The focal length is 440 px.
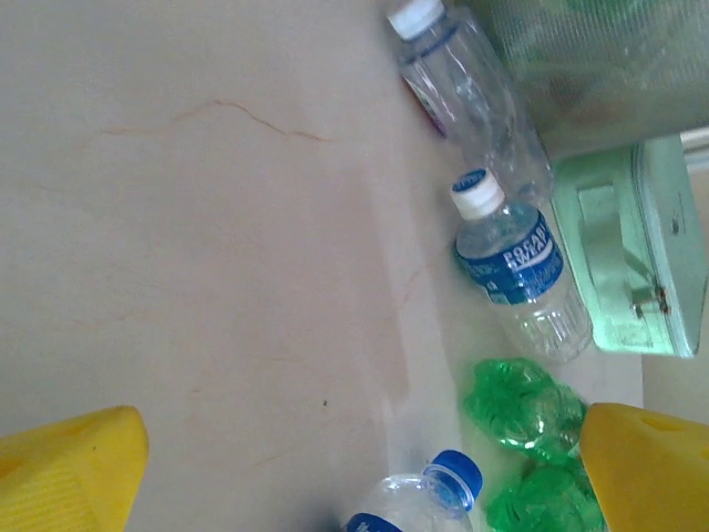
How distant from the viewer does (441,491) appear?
22.8cm

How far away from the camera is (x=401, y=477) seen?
23.8 centimetres

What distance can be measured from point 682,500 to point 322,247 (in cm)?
18.8

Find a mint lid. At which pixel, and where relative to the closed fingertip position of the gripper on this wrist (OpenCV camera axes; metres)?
[620, 266], offset (0.263, -0.034, 0.336)

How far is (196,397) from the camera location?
17.9cm

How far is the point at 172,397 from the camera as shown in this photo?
0.172m

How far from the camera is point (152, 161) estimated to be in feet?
0.578

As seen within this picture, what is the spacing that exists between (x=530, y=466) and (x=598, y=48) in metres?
0.317

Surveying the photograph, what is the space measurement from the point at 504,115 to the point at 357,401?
21.1cm

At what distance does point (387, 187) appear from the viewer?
0.908ft

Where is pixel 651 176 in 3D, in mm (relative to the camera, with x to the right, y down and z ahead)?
(277, -83, 402)

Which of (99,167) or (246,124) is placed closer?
(99,167)

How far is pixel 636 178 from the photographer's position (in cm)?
39.9

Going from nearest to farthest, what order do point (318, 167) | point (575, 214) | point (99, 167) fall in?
1. point (99, 167)
2. point (318, 167)
3. point (575, 214)

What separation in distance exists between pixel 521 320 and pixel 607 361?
305mm

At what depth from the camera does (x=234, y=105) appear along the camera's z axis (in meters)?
0.205

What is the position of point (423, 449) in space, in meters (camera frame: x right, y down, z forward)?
(0.044, 0.117, 0.275)

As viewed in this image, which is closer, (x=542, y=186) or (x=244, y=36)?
(x=244, y=36)
